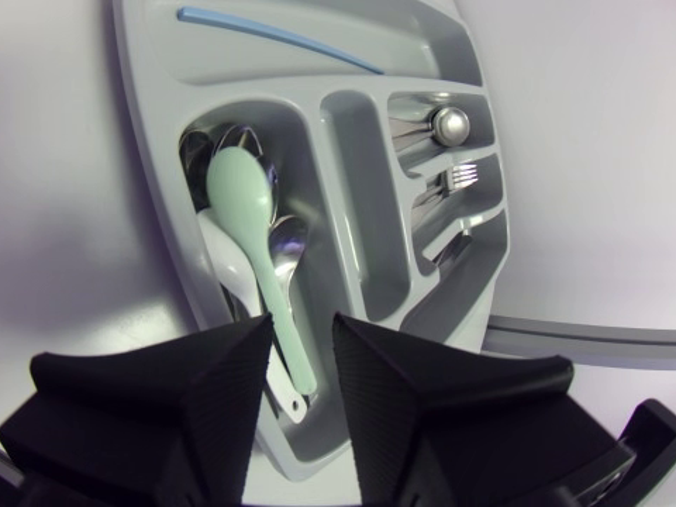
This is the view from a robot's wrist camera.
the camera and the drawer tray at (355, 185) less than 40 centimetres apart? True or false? True
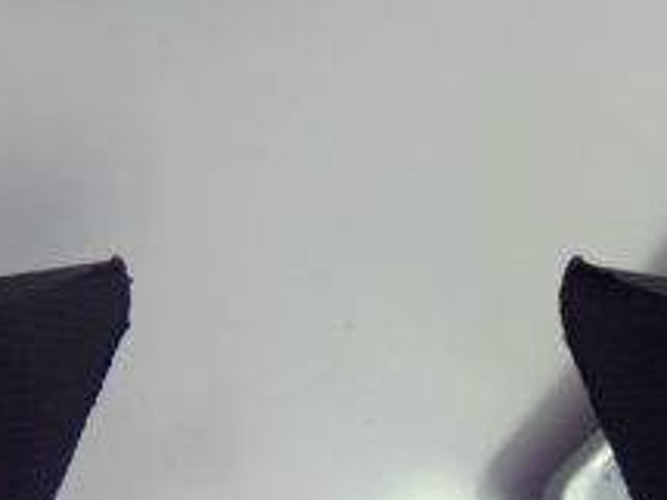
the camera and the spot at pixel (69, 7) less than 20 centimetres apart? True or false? False
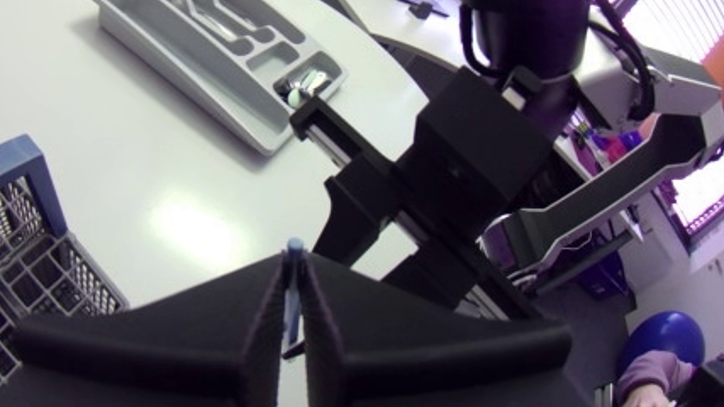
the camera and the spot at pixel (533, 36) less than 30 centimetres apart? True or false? True
